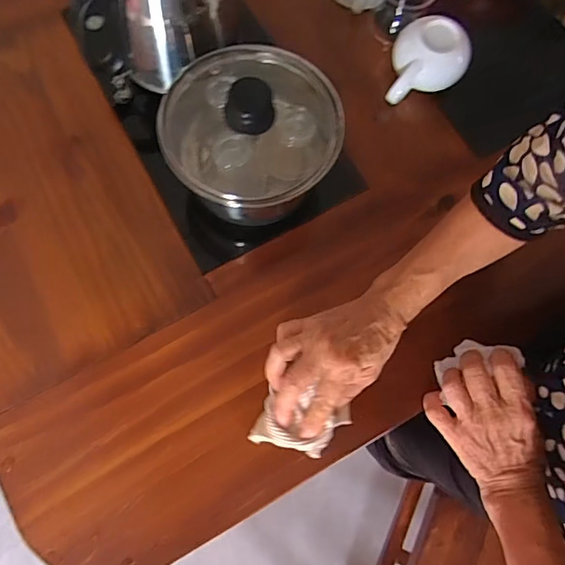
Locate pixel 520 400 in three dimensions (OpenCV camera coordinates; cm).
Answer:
(19.7, 9.9, 40.3)

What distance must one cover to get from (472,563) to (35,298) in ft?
2.338

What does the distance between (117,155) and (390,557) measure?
916 millimetres

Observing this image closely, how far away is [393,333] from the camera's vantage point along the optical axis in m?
0.420

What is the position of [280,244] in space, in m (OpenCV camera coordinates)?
(-0.003, -0.038, 0.488)

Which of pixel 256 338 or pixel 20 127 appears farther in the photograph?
pixel 20 127

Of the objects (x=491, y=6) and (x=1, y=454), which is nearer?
(x=1, y=454)

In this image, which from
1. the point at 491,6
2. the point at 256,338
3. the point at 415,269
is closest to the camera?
the point at 415,269

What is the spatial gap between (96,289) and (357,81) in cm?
39.3

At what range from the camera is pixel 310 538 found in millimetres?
1078

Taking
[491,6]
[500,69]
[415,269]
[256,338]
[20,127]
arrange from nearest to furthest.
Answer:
[415,269] < [256,338] < [20,127] < [491,6] < [500,69]

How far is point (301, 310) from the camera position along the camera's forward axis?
473 mm

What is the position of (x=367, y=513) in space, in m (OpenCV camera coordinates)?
(0.193, 0.533, 1.099)

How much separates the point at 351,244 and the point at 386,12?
27.8cm

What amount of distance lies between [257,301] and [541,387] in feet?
0.865

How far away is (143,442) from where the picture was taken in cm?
43.2

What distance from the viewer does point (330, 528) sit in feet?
3.572

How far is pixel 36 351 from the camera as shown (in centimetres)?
44.7

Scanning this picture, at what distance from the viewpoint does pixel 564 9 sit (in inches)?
22.98

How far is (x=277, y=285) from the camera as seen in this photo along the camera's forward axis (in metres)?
0.477

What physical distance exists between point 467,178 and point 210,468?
40.0 centimetres

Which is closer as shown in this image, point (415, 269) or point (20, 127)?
point (415, 269)

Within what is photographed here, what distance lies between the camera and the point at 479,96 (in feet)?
2.257
